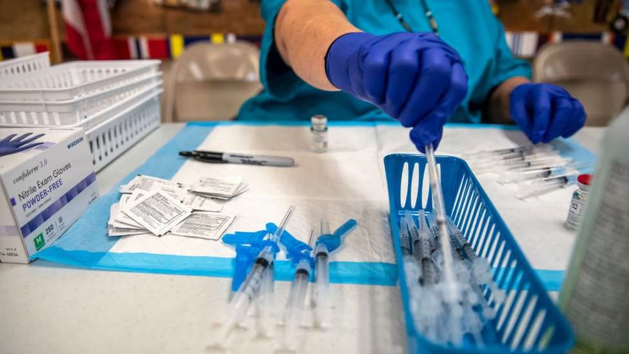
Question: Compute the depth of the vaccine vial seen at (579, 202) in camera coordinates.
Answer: Close to 410 millimeters.

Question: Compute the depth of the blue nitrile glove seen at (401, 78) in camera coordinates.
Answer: Close to 372 millimeters.

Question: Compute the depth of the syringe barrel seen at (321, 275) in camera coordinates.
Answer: Close to 357 millimeters.

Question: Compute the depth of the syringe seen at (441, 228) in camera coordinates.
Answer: Close to 336 millimeters.

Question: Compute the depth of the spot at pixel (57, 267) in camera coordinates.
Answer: Close to 385 millimeters.

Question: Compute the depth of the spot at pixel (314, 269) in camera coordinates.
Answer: Close to 368 millimeters.

